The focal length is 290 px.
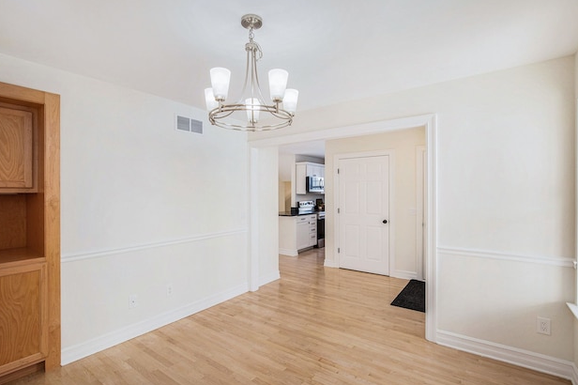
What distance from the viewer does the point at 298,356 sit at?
254cm

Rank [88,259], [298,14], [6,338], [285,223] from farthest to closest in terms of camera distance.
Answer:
[285,223] > [88,259] > [6,338] > [298,14]

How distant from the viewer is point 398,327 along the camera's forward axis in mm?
3082

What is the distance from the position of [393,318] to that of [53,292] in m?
3.27

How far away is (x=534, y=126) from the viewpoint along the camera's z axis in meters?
2.40

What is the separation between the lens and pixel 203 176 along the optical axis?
12.0ft

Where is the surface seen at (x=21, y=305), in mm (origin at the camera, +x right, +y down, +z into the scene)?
(-2031, 858, 2192)

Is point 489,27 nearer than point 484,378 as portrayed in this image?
Yes

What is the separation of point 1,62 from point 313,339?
11.4ft

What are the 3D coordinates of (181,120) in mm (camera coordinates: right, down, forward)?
(-1259, -840, 3397)

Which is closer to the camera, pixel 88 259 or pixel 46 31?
pixel 46 31

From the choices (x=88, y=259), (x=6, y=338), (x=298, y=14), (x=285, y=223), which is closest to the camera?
(x=298, y=14)

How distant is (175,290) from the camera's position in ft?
10.9

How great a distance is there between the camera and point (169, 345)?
2738mm

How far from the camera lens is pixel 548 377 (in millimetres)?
2276

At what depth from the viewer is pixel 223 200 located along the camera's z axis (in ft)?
12.9

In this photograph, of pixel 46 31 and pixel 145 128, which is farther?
pixel 145 128

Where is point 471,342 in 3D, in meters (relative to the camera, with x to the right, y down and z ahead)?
(1.63, 1.34, 2.63)

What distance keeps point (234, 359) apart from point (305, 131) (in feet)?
8.45

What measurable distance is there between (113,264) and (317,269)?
3491 millimetres

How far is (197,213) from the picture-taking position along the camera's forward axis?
141 inches

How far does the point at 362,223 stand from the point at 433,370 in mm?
2996

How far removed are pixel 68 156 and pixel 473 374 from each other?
3765 millimetres
